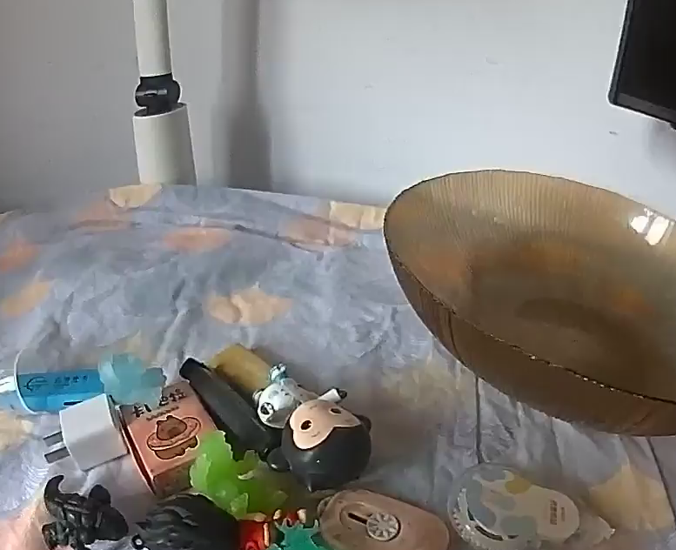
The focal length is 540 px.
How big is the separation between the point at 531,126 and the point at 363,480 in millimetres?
338

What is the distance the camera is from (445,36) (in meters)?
0.410

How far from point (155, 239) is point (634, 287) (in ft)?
1.212

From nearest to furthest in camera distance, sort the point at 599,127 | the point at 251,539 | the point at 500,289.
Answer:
1. the point at 251,539
2. the point at 500,289
3. the point at 599,127

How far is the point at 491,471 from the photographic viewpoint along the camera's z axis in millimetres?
222

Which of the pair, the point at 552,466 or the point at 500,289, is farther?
the point at 500,289

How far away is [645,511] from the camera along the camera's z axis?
0.217m

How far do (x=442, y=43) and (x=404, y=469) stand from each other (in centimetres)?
34.0

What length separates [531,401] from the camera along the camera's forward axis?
237mm

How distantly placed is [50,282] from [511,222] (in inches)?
14.00

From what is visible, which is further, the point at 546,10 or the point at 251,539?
the point at 546,10

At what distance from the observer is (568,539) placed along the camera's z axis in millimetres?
205

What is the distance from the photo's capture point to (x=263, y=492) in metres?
0.210

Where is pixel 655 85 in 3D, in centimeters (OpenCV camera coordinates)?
(20.4, -14.5, 30.4)

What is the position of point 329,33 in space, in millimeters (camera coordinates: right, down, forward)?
(-9, -209, 424)

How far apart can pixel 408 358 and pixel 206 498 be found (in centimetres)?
15.2

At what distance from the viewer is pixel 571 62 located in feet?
1.298

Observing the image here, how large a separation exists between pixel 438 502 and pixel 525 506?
4.0 centimetres

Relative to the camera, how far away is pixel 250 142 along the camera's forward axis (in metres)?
0.485

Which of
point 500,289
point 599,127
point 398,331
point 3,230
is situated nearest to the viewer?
point 398,331

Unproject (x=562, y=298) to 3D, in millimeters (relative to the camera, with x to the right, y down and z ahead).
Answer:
(166, 11, 377)

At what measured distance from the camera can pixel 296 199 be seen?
434 millimetres

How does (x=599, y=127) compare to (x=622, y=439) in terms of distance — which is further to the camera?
(x=599, y=127)
